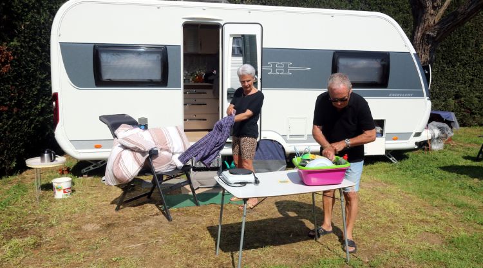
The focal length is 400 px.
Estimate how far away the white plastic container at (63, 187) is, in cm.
500.4
